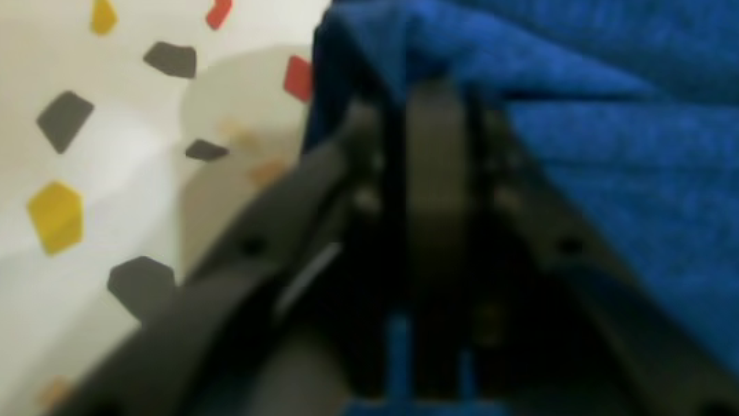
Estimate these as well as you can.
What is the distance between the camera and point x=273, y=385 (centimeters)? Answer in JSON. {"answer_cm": 8.2}
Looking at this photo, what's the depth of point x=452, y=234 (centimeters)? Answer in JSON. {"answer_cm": 9.9}
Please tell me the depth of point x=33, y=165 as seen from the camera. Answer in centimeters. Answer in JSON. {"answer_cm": 15.8}
